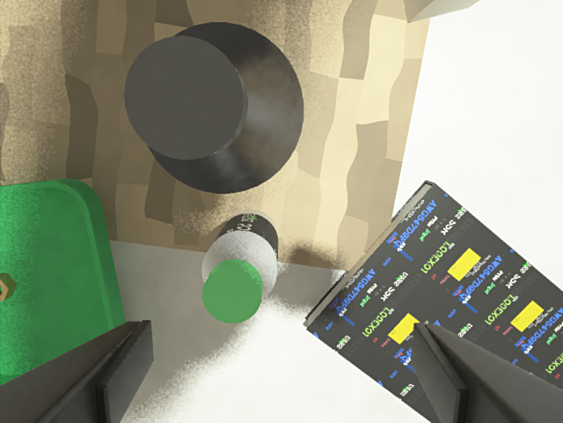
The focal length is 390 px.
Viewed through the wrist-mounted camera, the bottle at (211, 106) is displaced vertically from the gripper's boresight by 2.3 in up.
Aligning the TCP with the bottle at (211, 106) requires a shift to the left.
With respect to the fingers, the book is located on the right.
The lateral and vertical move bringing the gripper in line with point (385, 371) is 3.2 in to the right and 5.4 in down.
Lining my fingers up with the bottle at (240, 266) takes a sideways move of 0.8 in to the left.
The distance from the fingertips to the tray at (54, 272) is 10.9 in.
